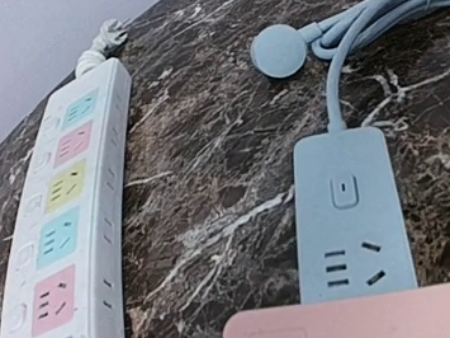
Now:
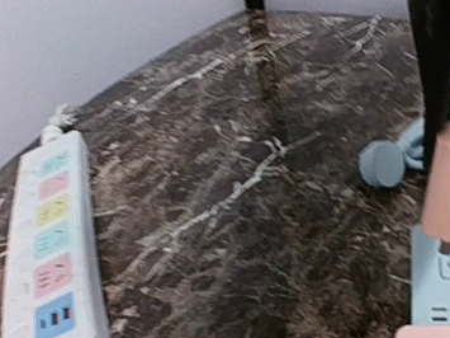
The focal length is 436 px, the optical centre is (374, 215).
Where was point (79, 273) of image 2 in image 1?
[84, 307]
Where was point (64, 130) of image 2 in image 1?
[107, 54]
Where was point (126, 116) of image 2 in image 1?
[187, 30]
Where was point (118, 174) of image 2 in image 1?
[165, 119]
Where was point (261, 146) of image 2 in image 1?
[369, 84]
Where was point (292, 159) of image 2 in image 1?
[415, 110]
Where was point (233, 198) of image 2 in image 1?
hidden
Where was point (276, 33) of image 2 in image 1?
out of view
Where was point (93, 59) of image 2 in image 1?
out of view
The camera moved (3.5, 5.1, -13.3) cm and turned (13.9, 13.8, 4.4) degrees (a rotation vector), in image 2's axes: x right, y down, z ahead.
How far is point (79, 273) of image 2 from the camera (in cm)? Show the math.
Match in image 1: (84, 307)
Lens distortion: too large to triangulate
Estimated depth: about 25.2 cm
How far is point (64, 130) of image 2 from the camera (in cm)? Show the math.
Match in image 1: (107, 54)
Lens distortion: too large to triangulate
Estimated depth: about 46.2 cm
